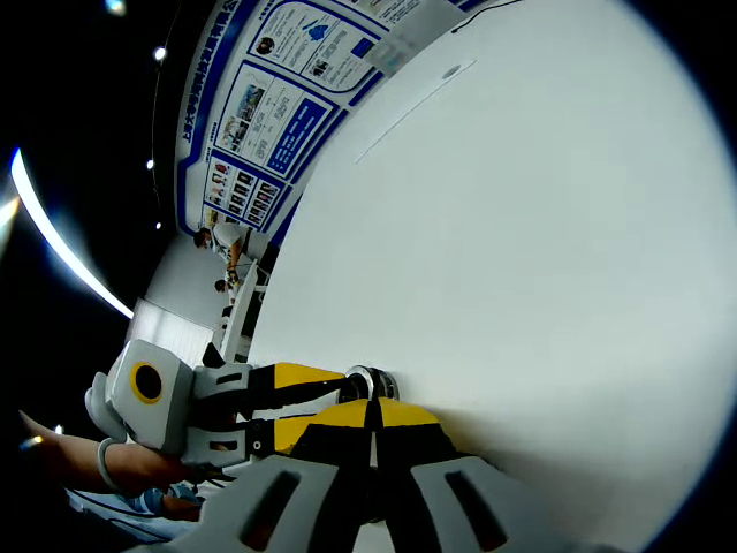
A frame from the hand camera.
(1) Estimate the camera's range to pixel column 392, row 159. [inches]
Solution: 11.4 in.
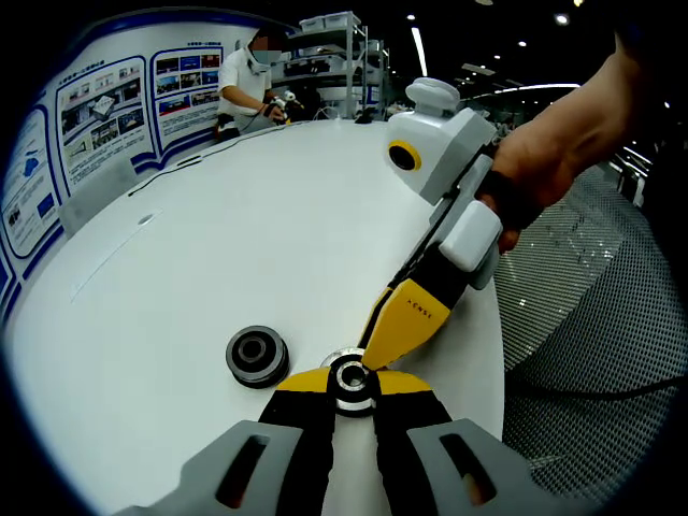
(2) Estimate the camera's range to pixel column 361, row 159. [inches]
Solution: 19.8 in.
